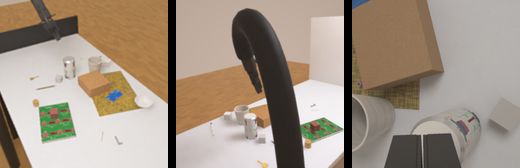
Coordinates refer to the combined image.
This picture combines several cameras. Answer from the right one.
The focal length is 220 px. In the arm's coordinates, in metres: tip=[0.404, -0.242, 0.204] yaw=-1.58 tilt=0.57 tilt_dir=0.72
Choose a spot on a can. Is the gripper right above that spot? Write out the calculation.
Can: pixel (455, 125)
Where the gripper would land: (491, 105)
Error right in the picture ~ -0.026 m
Error up in the picture ~ -0.011 m
Picture right, in the arm's axes = (cos(yaw), sin(yaw)) = (cos(-1.58), sin(-1.58)) = (-0.009, -1.000)
Picture up, in the arm's axes = (-sin(yaw), cos(yaw)) = (1.000, -0.009)
Move = error right * picture right + error up * picture up = -0.026 * (-0.009, -1.000) + (-0.011) * (1.000, -0.009) = (-0.011, 0.026) m
New position = tip + move = (0.404, -0.242) + (-0.011, 0.026) = (0.393, -0.216) m
Length of the move = sqrt((-0.011)**2 + 0.026**2) = 0.028 m
Lined up (within 0.02 m)? 0.028 >= 0.02, so no
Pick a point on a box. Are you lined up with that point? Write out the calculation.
Box: pixel (394, 42)
Where the gripper would land: (491, 105)
Error right in the picture ~ -0.131 m
Error up in the picture ~ 0.100 m
Picture right, in the arm's axes = (cos(yaw), sin(yaw)) = (cos(-1.58), sin(-1.58)) = (-0.009, -1.000)
Picture up, in the arm's axes = (-sin(yaw), cos(yaw)) = (1.000, -0.009)
Move = error right * picture right + error up * picture up = -0.131 * (-0.009, -1.000) + 0.100 * (1.000, -0.009) = (0.101, 0.130) m
New position = tip + move = (0.404, -0.242) + (0.101, 0.130) = (0.505, -0.112) m
Length of the move = sqrt(0.101**2 + 0.130**2) = 0.165 m
Lined up (within 0.02 m)? 0.165 >= 0.02, so no
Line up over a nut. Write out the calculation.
Nut: pixel (358, 84)
Where the gripper would land: (491, 105)
Error right in the picture ~ -0.246 m
Error up in the picture ~ 0.041 m
Picture right, in the arm's axes = (cos(yaw), sin(yaw)) = (cos(-1.58), sin(-1.58)) = (-0.009, -1.000)
Picture up, in the arm's axes = (-sin(yaw), cos(yaw)) = (1.000, -0.009)
Move = error right * picture right + error up * picture up = -0.246 * (-0.009, -1.000) + 0.041 * (1.000, -0.009) = (0.043, 0.246) m
New position = tip + move = (0.404, -0.242) + (0.043, 0.246) = (0.447, 0.004) m
Length of the move = sqrt(0.043**2 + 0.246**2) = 0.250 m
Lined up to begin with (within 0.02 m)? 0.250 >= 0.02, so no
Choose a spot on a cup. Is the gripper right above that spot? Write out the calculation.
Cup: pixel (353, 120)
Where the gripper would land: (491, 105)
Error right in the picture ~ -0.229 m
Error up in the picture ~ -0.022 m
Picture right, in the arm's axes = (cos(yaw), sin(yaw)) = (cos(-1.58), sin(-1.58)) = (-0.009, -1.000)
Picture up, in the arm's axes = (-sin(yaw), cos(yaw)) = (1.000, -0.009)
Move = error right * picture right + error up * picture up = -0.229 * (-0.009, -1.000) + (-0.022) * (1.000, -0.009) = (-0.020, 0.229) m
New position = tip + move = (0.404, -0.242) + (-0.020, 0.229) = (0.384, -0.013) m
Length of the move = sqrt((-0.020)**2 + 0.229**2) = 0.230 m
Lined up (within 0.02 m)? 0.230 >= 0.02, so no
